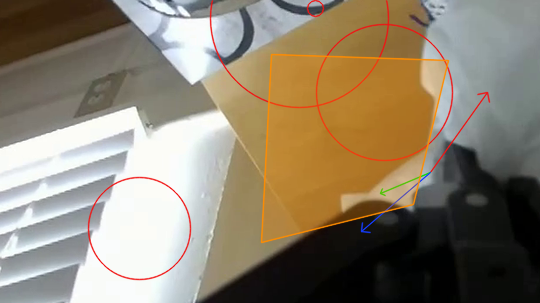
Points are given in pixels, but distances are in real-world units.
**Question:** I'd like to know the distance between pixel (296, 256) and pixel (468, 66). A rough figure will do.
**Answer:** 7 cm

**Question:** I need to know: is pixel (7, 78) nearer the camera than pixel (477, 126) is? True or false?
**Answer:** false

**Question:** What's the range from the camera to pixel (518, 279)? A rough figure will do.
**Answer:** 9 cm

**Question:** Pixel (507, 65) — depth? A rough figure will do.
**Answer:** 15 cm

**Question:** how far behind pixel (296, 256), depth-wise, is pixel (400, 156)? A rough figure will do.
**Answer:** 41 cm

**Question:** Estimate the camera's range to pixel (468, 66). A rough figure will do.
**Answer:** 16 cm

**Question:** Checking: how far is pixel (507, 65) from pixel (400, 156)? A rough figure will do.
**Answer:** 37 cm

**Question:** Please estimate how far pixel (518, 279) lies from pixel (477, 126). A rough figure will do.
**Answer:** 7 cm

